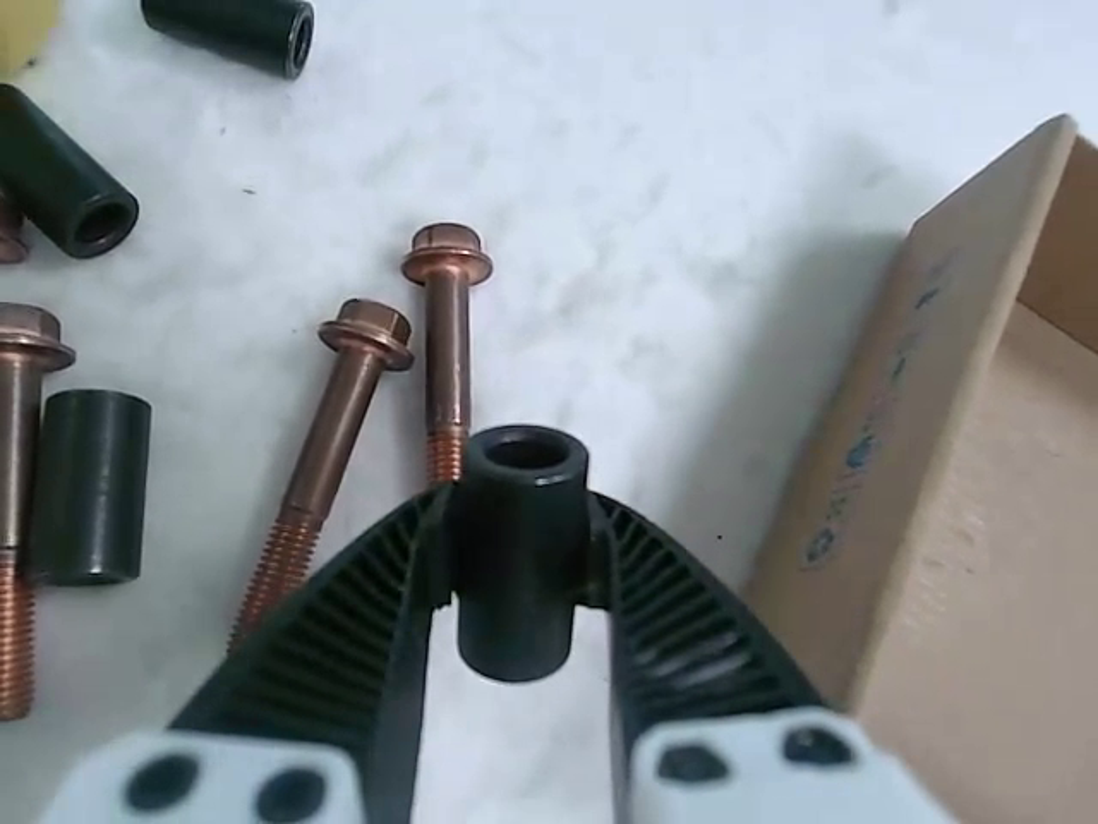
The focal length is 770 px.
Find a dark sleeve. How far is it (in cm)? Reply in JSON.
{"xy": [518, 601], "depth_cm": 12.4}
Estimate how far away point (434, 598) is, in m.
0.120
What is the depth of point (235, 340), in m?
0.186
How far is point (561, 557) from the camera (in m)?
0.123
